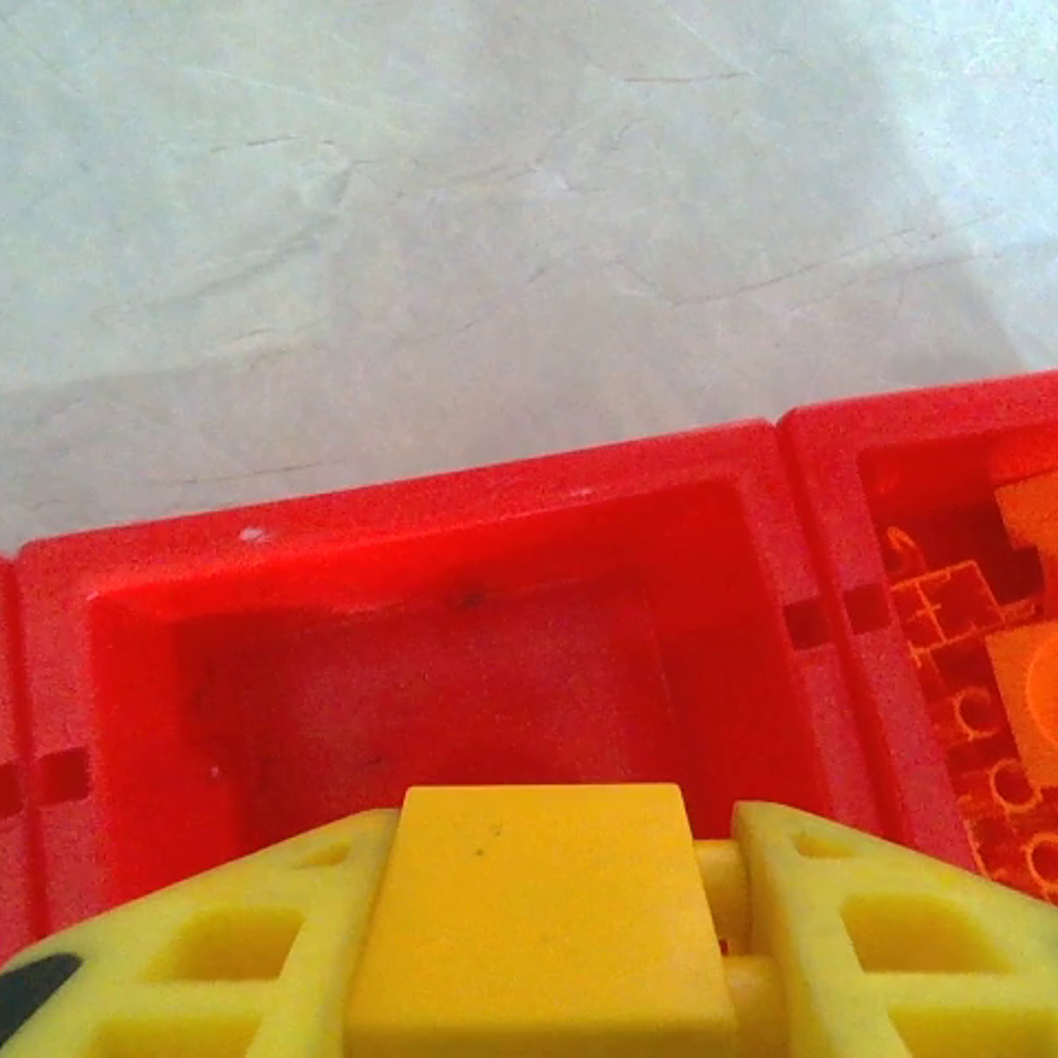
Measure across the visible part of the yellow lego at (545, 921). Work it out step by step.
Real size ≈ 2.9 cm
Endpoints: (371, 921), (715, 921)
Size in the image = 715 − 371 = 344 px
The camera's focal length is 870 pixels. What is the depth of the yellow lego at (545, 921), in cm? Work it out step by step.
Distance = focal length × real size / size in the image = 870 × 2.9 / 344 = 7.3 cm
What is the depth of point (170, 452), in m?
0.210
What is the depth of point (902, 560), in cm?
20.4
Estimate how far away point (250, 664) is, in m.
0.195
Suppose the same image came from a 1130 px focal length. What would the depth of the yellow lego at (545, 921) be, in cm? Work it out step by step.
Distance = focal length × real size / size in the image = 1130 × 2.9 / 344 = 9.5 cm
